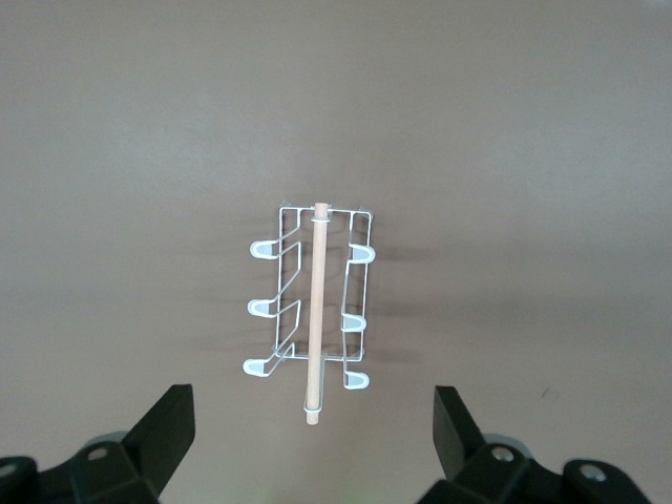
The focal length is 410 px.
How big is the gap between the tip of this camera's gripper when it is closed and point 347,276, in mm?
439

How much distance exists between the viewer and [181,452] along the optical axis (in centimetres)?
13.8

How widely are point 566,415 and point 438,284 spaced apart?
12.02 inches

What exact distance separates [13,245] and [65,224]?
0.292 ft

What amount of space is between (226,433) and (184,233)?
1.079 feet

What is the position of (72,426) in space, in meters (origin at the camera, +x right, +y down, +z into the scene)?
(-0.434, 0.278, 0.657)

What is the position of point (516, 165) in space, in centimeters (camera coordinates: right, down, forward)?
(25.8, -13.3, 59.1)

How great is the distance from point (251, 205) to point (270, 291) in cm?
13.3

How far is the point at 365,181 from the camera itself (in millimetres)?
596

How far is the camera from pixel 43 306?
627mm

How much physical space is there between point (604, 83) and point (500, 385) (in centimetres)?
47.2

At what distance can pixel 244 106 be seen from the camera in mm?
581

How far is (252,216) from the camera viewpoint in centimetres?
60.5

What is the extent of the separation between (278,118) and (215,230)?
189mm

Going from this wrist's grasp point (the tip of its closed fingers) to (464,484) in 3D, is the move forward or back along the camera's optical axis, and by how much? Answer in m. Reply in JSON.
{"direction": "back", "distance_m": 0.075}

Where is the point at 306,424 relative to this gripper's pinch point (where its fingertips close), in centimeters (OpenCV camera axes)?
(-4.3, 20.9, 49.1)

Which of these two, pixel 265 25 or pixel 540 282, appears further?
pixel 540 282

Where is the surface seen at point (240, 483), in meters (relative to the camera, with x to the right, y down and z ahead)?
(-0.164, 0.378, 0.672)

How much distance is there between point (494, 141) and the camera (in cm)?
58.6

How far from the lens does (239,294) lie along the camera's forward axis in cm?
62.3

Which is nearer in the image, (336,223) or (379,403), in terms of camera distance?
(336,223)

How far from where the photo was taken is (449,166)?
1.942 feet

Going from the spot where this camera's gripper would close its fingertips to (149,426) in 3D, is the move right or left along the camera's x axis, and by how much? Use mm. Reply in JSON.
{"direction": "left", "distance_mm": 45}

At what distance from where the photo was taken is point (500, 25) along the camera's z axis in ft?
1.84

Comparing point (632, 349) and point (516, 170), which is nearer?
point (516, 170)
